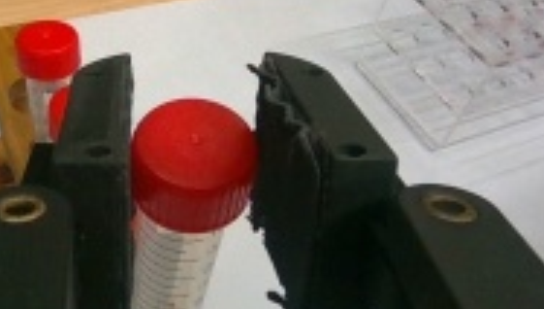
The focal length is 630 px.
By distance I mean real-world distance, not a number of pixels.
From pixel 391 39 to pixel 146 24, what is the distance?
0.17 metres

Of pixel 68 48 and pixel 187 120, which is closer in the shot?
pixel 187 120

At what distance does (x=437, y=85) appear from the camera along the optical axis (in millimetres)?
433

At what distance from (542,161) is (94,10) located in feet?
1.00

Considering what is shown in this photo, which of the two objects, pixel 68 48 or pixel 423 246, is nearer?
pixel 423 246

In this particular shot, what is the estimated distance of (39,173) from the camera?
0.262 feet

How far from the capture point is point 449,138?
0.41 meters

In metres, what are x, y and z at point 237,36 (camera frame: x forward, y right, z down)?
(0.425, -0.024, -0.079)

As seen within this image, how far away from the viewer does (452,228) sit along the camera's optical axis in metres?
0.07

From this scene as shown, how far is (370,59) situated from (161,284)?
0.36 meters

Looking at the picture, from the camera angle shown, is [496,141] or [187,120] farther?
[496,141]

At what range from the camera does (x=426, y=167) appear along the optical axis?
1.278 ft

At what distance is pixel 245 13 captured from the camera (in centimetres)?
44.5

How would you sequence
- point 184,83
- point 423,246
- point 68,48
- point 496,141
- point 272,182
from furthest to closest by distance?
point 496,141, point 184,83, point 68,48, point 272,182, point 423,246

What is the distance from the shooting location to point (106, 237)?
78 millimetres

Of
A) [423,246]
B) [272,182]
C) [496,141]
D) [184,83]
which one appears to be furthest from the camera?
[496,141]

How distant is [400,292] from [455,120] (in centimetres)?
35.4

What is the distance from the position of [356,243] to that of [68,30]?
0.14 m

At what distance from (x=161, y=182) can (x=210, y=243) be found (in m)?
0.02

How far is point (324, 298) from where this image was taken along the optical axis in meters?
0.09

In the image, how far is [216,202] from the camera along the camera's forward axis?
0.09 meters

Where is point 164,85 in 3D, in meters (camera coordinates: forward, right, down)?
(0.378, -0.065, -0.041)

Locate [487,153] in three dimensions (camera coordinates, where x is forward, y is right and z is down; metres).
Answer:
(0.410, 0.123, -0.003)
